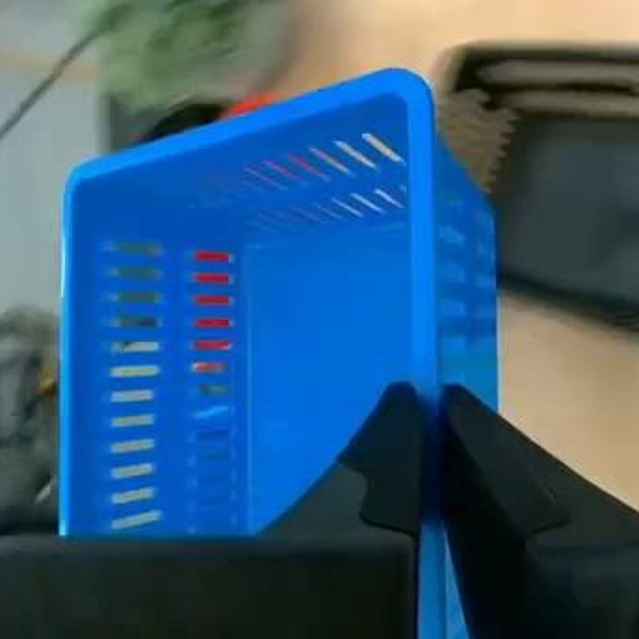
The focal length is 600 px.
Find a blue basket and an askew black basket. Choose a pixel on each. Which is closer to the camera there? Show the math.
Blue basket: pixel (279, 264), depth ~ 18.4 cm
Askew black basket: pixel (610, 138), depth ~ 28.5 cm
Comparison: 18.4 < 28.5
Answer: blue basket
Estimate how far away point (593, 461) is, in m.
0.27
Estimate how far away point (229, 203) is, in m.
0.16
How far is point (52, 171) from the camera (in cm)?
260.5
